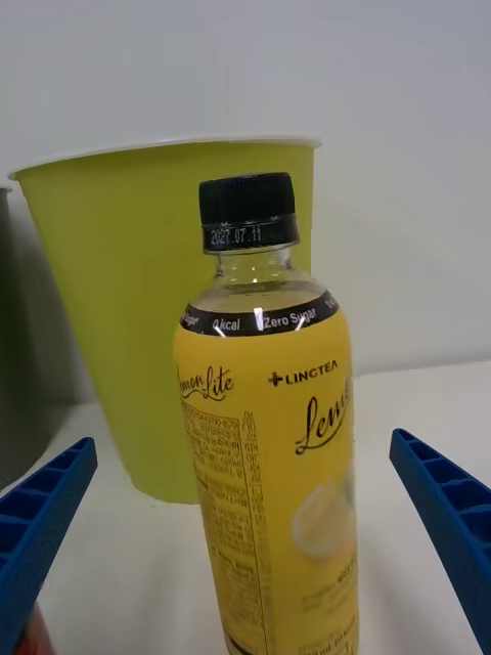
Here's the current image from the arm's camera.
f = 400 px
Does the black cap at [258, 210] have a width smaller than 45 millimetres?
A) No
B) Yes
B
Down or up in the picture: which way must the yellow bottle go to end up at the black cap at [258, 210]?
A) up
B) down
A
